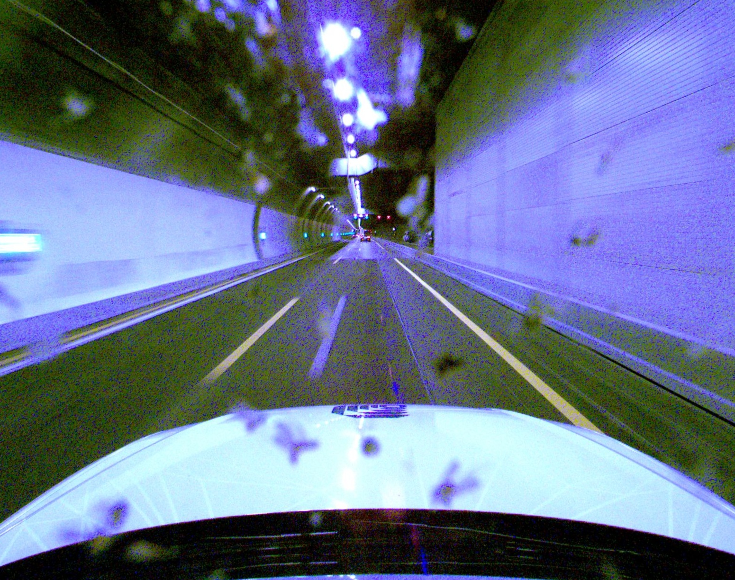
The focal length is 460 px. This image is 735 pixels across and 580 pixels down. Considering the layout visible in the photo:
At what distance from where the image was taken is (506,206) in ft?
39.2

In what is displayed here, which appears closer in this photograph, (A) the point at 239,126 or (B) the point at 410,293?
(B) the point at 410,293

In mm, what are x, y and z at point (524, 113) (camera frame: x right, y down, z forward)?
(3695, -4114, 10445)

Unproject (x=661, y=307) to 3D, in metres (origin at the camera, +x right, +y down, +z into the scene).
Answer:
(3.66, 0.20, 5.85)

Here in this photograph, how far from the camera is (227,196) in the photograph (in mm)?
19431

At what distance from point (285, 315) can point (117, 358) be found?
10.9 ft

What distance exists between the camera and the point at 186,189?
49.3 feet

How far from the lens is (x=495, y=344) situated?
6299 mm

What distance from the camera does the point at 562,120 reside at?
8423 mm

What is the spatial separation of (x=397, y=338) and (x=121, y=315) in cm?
539

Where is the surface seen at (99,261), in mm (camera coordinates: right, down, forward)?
(-6160, -686, 10496)

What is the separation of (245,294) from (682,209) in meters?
9.61

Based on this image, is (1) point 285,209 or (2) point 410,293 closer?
(2) point 410,293

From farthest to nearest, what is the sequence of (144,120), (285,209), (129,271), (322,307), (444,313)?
(285,209) → (129,271) → (144,120) → (322,307) → (444,313)

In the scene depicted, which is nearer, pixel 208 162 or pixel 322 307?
pixel 322 307

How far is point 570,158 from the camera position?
8.15 meters

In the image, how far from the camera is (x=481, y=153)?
14481 millimetres

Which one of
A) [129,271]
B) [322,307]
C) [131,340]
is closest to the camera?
[131,340]

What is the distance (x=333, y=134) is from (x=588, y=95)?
20131mm

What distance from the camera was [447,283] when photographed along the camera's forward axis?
13396 mm

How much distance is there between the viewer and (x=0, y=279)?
7617 millimetres

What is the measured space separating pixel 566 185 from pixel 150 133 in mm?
9835

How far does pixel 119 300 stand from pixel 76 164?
3.01 metres
